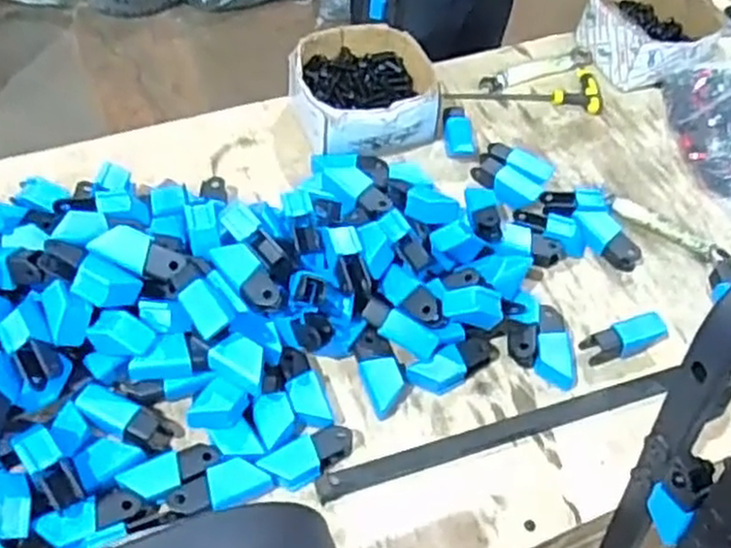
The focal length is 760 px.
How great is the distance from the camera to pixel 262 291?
68.2cm

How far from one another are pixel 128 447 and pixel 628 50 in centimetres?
80.3

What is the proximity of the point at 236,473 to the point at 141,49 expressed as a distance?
1818mm

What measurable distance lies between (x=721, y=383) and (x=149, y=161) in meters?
0.664

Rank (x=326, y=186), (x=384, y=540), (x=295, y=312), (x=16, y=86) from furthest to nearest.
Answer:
(x=16, y=86)
(x=326, y=186)
(x=295, y=312)
(x=384, y=540)

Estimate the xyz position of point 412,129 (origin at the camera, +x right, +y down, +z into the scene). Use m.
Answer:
(0.055, -0.170, 0.894)

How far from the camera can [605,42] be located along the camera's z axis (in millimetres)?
1050

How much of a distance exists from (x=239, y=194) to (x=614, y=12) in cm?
57.5

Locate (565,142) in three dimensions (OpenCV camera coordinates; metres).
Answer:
(0.257, -0.170, 0.970)

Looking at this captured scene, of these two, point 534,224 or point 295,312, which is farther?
point 534,224

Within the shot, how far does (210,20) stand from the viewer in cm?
233.4

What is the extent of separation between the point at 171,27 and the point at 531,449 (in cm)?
193.8

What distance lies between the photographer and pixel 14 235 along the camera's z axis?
73.7 cm

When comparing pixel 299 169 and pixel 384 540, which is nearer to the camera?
pixel 384 540

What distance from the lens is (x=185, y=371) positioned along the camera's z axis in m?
0.694

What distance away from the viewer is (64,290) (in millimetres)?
664

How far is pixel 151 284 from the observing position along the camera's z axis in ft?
2.301

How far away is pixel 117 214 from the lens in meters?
0.728

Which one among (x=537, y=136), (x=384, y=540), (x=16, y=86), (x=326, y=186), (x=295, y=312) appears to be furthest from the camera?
(x=16, y=86)

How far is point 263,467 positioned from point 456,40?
103.3cm

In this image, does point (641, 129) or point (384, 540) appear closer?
point (384, 540)

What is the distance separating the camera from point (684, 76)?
1042 mm

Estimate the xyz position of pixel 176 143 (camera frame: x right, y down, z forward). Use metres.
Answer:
(-0.228, -0.158, 0.919)
